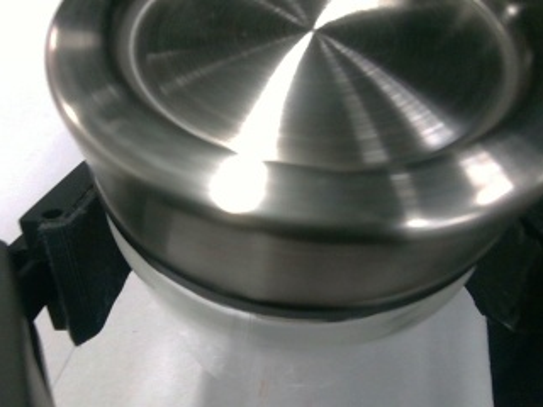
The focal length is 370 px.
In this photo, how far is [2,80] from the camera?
0.876ft

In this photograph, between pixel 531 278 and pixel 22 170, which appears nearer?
pixel 531 278

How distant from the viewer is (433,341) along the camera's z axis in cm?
19.6

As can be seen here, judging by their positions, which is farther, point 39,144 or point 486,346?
point 39,144

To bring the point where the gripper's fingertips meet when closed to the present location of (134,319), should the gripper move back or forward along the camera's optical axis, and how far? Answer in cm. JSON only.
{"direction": "forward", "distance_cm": 7.6}

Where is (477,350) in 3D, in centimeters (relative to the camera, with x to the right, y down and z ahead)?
(10.9, 7.8, 19.6)

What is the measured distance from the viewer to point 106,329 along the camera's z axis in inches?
7.05

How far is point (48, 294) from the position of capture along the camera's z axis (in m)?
0.074

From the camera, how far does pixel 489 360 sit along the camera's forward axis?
0.634 ft

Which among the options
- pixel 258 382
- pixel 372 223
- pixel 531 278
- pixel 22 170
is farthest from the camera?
pixel 22 170

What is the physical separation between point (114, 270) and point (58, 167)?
6.98 inches

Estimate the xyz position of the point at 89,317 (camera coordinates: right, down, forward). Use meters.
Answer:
(-0.040, 0.025, 0.079)

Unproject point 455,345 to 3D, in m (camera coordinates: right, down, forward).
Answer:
(0.097, 0.075, 0.197)

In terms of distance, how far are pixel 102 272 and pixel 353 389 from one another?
14.4cm

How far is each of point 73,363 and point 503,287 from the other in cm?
17.8

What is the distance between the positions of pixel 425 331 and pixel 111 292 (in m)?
0.172

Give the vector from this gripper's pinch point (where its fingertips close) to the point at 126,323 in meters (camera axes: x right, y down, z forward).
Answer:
(-0.075, 0.065, 0.075)

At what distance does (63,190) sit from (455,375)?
0.647 feet

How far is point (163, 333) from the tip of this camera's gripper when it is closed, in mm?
116

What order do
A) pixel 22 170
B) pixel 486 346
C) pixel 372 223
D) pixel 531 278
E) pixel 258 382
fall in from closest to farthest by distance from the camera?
pixel 372 223
pixel 531 278
pixel 258 382
pixel 486 346
pixel 22 170

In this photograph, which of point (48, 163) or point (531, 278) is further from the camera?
point (48, 163)

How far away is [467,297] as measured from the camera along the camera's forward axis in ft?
0.700

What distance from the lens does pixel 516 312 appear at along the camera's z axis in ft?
0.256

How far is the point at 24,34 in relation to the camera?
0.985ft

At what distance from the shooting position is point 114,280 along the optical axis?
8.7cm

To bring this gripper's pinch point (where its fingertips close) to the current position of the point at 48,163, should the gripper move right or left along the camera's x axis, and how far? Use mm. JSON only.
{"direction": "left", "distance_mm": 144}

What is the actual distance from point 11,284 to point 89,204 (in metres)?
0.021
